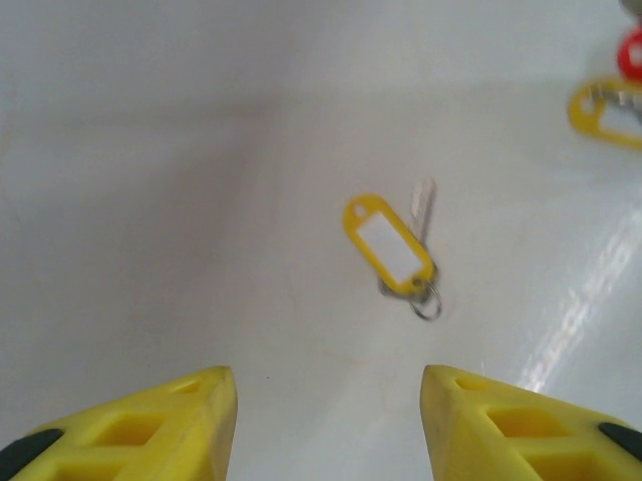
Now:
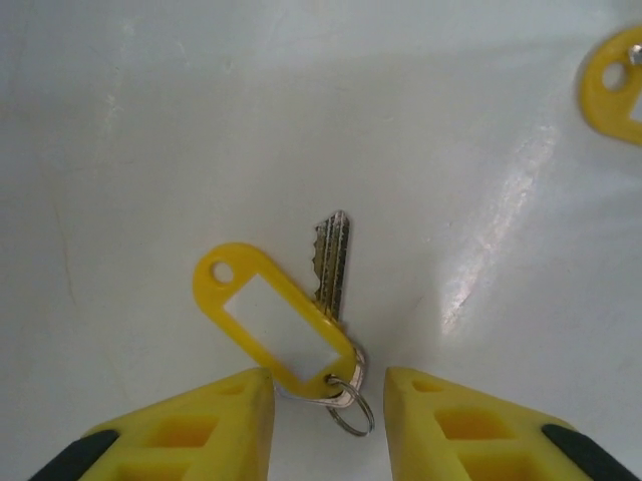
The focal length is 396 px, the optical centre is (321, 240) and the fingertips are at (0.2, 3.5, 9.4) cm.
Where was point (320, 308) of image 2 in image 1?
[413, 235]
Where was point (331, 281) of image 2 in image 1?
[421, 219]
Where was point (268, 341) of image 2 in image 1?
[380, 254]
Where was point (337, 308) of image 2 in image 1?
[424, 235]
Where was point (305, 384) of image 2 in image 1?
[399, 283]
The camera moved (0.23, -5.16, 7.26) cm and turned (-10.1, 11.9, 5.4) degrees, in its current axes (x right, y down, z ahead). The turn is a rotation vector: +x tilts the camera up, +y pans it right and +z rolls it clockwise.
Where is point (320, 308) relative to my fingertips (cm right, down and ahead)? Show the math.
Same point in image 1: (413, 235)
Lens distortion: small
Without the rotation = (413, 235) rotated by (10.1, -11.9, -5.4) degrees = (326, 160)
Parallax in y = 160 − 308 = -148 px
Pixels from centre = 160 − 240 = -80 px
Depth = (focal length × move down − pixels from centre × move ahead) ÷ parallax = (396 × (-5.16) − (-80) × 7.26) ÷ (-148) = (-2043.36 − (-580.8)) ÷ (-148) = -1462.56 ÷ (-148) = 9.9 cm
Right of the camera = (x − centre x) × depth ÷ focal length = (320 − 321) × 9.9 ÷ 396 = 0.0 cm
Down from the camera = (y − centre y) × depth ÷ focal length = (308 − 240) × 9.9 ÷ 396 = 1.7 cm
Offset = (right, down, depth) − fingertips = (0.0, 1.7, 9.9) − (0.2, 3.5, 9.4) = (-0.2, -1.8, 0.5) cm
Between the fingers? maybe
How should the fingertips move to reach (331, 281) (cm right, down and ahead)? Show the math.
Same point in image 1: (421, 219)
Lens distortion: small
Without the rotation = (421, 219) rotated by (10.1, -11.9, -5.4) degrees = (332, 144)
Parallax in y = 144 − 281 = -137 px
Pixels from centre = 144 − 240 = -96 px
Depth = (focal length × move down − pixels from centre × move ahead) ÷ parallax = (396 × (-5.16) − (-96) × 7.26) ÷ (-137) = (-2043.36 − (-696.96)) ÷ (-137) = -1346.4 ÷ (-137) = 9.8 cm
Right of the camera = (x − centre x) × depth ÷ focal length = (331 − 321) × 9.8 ÷ 396 = 0.2 cm
Down from the camera = (y − centre y) × depth ÷ focal length = (281 − 240) × 9.8 ÷ 396 = 1.0 cm
Offset = (right, down, depth) − fingertips = (0.2, 1.0, 9.8) − (0.2, 3.5, 9.4) = (0.0, -2.5, 0.4) cm
Between the fingers? no
